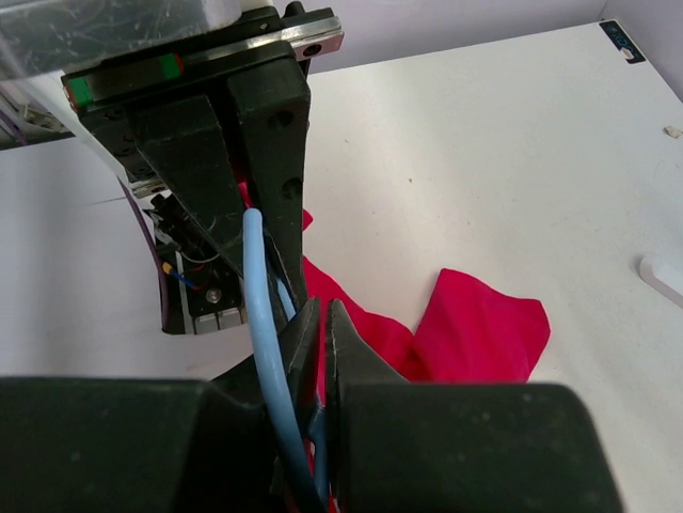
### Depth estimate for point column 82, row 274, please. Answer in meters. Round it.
About 0.56 m

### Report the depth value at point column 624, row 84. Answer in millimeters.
About 708 mm

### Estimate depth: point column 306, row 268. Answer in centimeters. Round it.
About 56 cm

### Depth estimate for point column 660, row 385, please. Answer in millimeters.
About 501 mm

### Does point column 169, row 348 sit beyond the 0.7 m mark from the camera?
No

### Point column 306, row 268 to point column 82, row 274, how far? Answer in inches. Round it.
About 12 in

